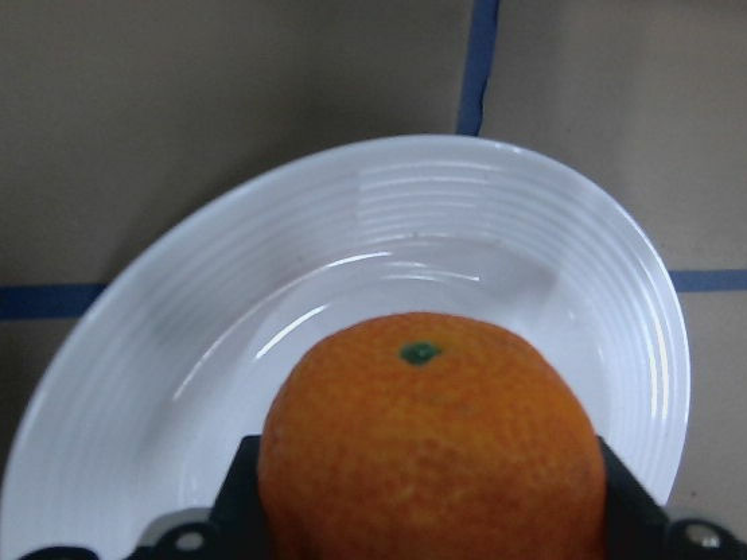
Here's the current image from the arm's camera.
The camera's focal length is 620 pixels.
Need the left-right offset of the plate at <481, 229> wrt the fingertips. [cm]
2.2cm to the right, approximately.
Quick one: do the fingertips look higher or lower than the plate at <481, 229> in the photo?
In the photo, the fingertips appear lower than the plate at <481, 229>.
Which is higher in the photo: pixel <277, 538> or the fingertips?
In the photo, the fingertips appear higher than pixel <277, 538>.
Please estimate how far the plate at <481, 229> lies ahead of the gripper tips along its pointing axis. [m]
Estimated 0.038m.
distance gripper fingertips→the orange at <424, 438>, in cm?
Roughly 5.5cm.
